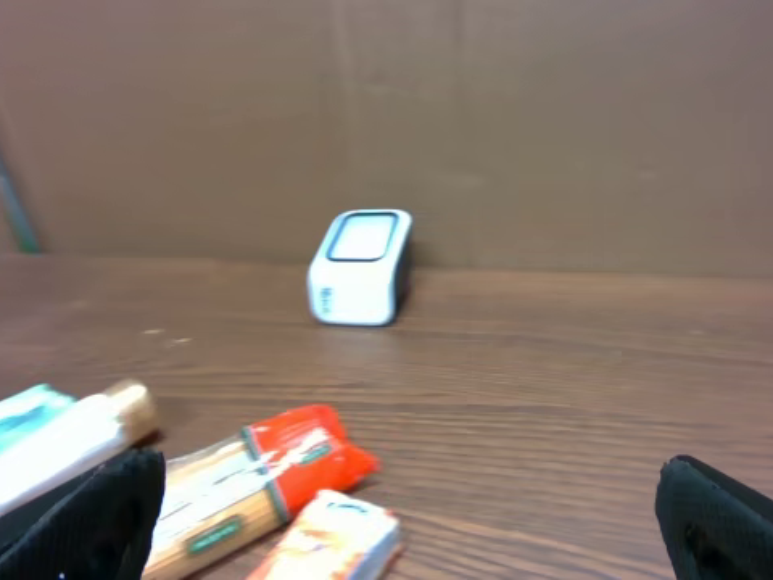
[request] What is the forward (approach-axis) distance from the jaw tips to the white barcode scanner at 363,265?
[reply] 16.7 in
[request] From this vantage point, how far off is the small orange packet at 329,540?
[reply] 10.8 in
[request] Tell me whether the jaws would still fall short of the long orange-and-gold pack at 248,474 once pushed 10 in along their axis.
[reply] no
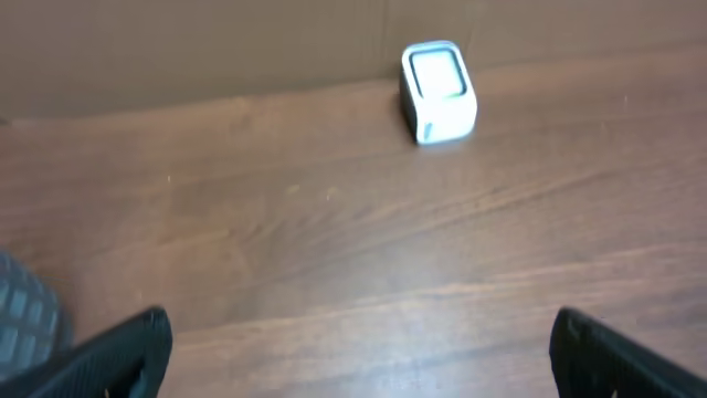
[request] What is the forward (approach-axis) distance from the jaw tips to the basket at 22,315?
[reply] 6.2 in
